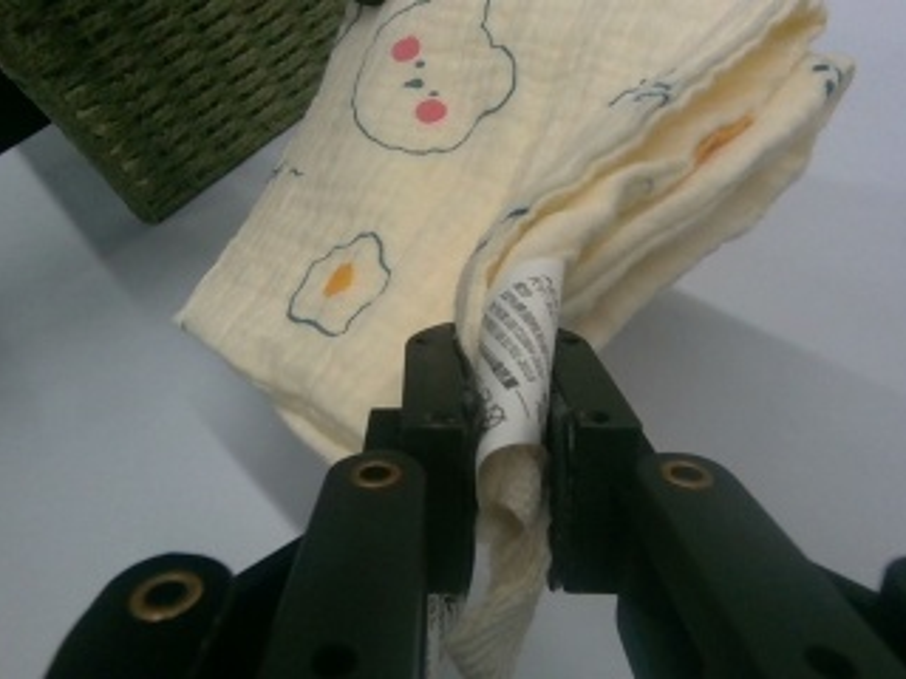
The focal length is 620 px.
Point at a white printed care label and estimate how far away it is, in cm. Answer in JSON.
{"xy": [519, 326], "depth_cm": 9.0}
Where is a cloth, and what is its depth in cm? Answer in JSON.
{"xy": [578, 134], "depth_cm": 11.9}
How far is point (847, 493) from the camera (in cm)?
17.1
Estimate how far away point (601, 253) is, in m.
0.105
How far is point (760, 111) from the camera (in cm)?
11.4
